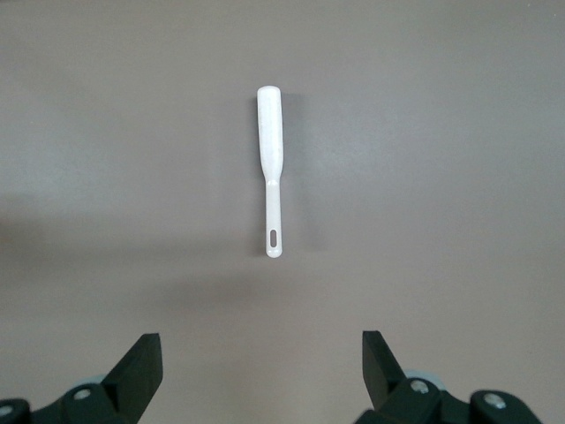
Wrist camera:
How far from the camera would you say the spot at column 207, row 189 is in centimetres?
61.1 cm

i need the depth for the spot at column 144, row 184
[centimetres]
61.0 cm

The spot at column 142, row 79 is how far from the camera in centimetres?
59.5 cm

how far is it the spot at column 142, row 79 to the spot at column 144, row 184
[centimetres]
18.4 cm

